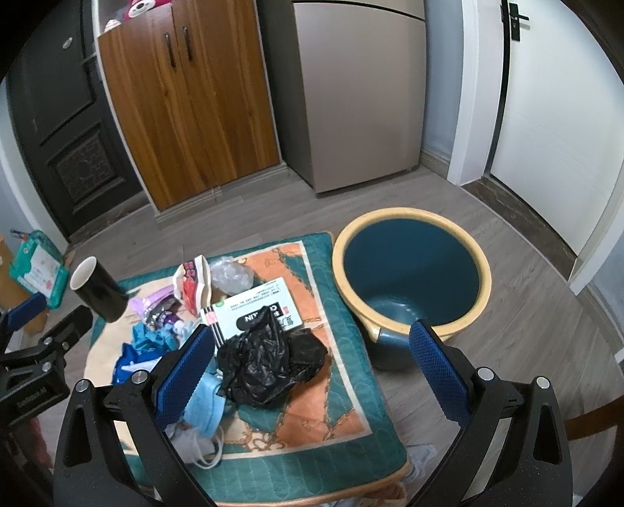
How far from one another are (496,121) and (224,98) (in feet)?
4.182

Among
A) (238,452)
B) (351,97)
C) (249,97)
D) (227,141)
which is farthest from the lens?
(227,141)

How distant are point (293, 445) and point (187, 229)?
91.2 cm

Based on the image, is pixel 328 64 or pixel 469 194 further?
pixel 469 194

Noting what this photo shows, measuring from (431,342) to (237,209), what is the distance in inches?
37.89

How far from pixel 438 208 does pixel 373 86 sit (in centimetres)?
52.4

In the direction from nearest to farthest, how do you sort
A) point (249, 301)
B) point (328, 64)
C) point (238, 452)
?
1. point (238, 452)
2. point (249, 301)
3. point (328, 64)

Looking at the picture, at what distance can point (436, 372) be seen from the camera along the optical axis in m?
0.078

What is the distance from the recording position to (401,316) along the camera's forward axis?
1.817ft

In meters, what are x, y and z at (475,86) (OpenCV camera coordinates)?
(0.638, -0.669, 0.588)

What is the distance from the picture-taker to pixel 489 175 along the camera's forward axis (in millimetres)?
1023

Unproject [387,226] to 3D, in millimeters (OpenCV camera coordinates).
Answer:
(141, -60, 433)

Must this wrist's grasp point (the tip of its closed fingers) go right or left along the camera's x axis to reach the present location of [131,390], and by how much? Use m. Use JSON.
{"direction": "left", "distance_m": 0.060}

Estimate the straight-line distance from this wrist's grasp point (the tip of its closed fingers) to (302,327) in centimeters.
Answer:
19.7

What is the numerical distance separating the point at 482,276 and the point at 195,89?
98.9 centimetres

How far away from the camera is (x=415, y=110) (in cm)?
80.9

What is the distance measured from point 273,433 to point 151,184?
0.973 meters

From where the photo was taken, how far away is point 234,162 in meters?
0.904

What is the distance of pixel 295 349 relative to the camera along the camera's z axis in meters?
0.253

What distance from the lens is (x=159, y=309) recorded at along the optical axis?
12.74 inches

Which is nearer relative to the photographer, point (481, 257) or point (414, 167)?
point (481, 257)

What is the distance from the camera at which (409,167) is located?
3.298 feet

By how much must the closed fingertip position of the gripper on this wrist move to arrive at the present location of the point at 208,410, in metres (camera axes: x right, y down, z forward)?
(-0.118, 0.136, 0.084)

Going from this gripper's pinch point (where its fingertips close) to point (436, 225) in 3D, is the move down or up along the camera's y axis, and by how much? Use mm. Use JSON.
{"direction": "up", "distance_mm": 97}

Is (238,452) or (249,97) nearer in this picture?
(238,452)

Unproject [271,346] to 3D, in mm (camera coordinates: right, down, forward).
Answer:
(-46, 100, 256)

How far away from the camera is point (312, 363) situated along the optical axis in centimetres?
23.1
